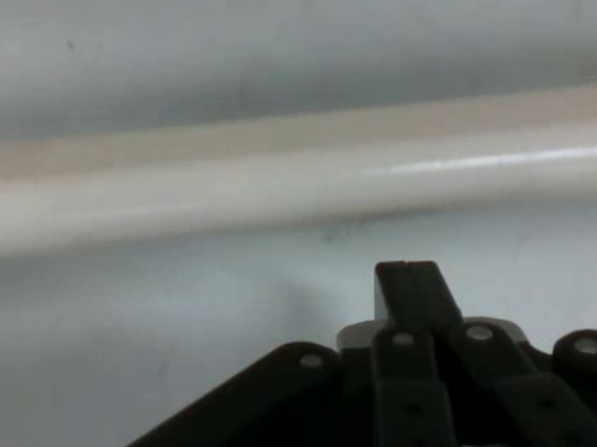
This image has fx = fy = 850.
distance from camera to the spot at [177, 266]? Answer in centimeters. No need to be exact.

approx. 24 centimeters

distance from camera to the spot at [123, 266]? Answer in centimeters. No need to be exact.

approx. 24 centimeters

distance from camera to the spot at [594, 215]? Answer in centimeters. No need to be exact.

approx. 24 centimeters

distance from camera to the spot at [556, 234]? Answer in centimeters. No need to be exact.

approx. 24 centimeters

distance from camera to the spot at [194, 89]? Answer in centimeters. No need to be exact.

approx. 26 centimeters

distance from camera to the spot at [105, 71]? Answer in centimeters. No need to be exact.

approx. 26 centimeters

